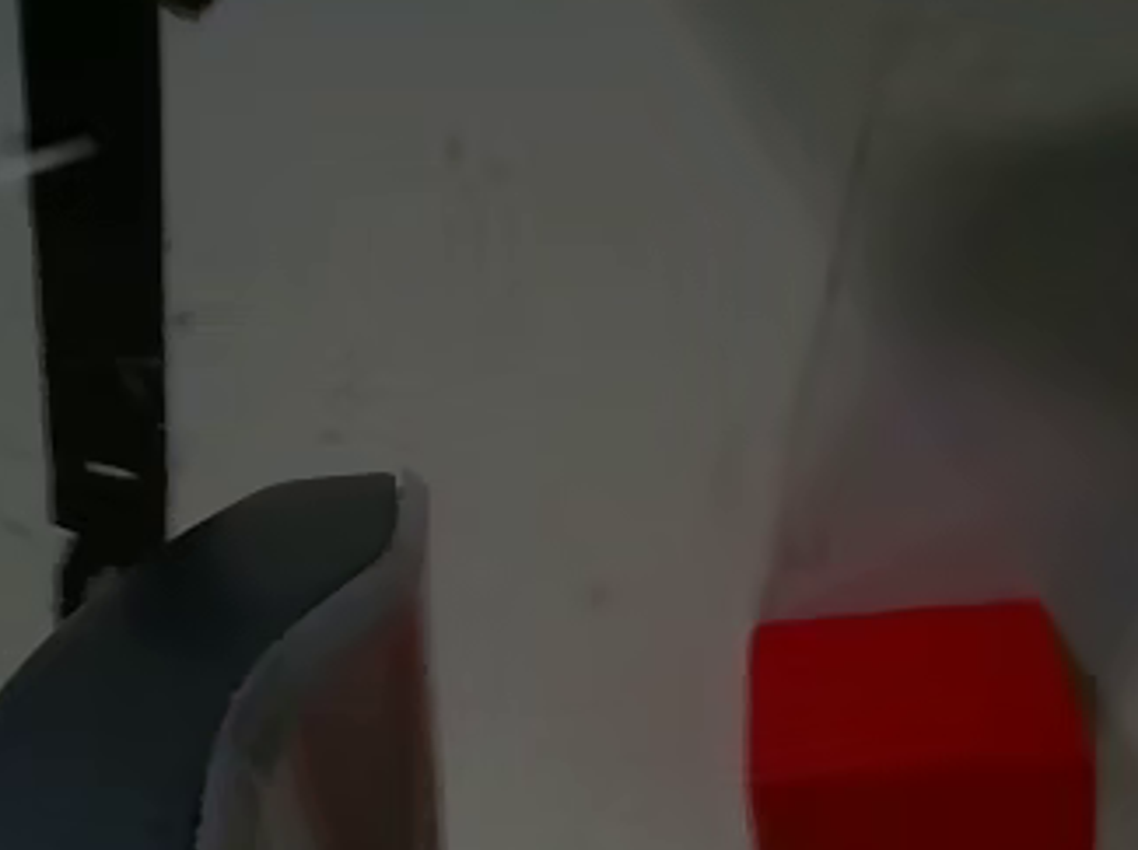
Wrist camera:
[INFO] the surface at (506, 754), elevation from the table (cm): 0.0
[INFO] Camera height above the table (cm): 18.3
